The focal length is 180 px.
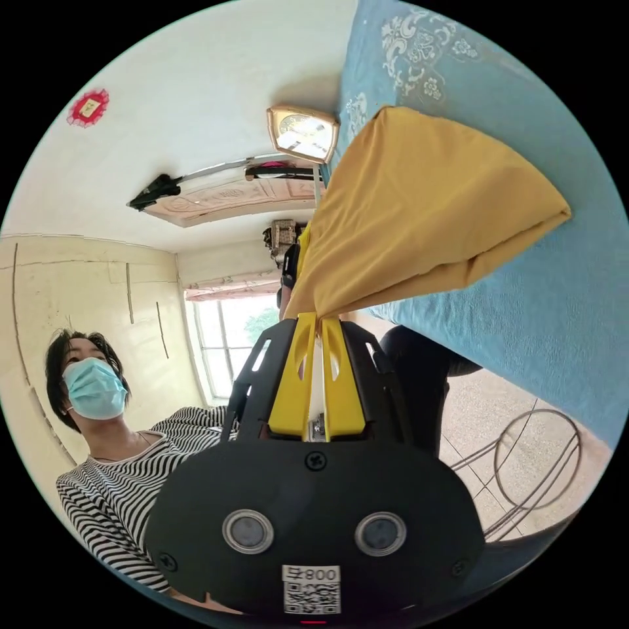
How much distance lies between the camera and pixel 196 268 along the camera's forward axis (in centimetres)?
368.6

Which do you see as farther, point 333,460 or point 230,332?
point 230,332

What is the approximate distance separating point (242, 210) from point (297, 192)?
0.917 metres

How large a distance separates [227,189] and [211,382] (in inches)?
198.85

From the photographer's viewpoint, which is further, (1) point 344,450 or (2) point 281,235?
(2) point 281,235

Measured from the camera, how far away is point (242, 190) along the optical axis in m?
1.792

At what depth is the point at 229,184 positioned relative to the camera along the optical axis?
1.548 metres

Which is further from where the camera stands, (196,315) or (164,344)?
(196,315)

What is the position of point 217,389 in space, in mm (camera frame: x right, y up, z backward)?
(-3037, -2055, -4898)

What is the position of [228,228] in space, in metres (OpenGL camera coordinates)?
(-1.619, 1.679, -2.859)

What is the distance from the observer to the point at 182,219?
219.6 cm

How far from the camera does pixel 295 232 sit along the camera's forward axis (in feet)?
9.236

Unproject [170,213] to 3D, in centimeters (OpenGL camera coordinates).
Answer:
(-207.8, 151.4, -183.5)

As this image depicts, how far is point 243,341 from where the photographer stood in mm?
4507

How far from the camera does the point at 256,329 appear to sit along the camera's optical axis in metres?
4.400

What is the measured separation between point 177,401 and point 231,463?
5.023 metres

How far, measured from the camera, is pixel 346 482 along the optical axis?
0.130ft

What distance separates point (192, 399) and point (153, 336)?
214.2 centimetres

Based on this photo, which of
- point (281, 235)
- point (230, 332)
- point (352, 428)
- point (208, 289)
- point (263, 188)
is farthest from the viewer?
point (230, 332)

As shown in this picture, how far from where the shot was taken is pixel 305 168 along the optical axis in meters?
1.316

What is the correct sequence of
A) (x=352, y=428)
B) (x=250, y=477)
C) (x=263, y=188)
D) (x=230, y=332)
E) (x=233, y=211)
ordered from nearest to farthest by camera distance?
1. (x=250, y=477)
2. (x=352, y=428)
3. (x=263, y=188)
4. (x=233, y=211)
5. (x=230, y=332)

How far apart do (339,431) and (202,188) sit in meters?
2.411

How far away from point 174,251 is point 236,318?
2242mm
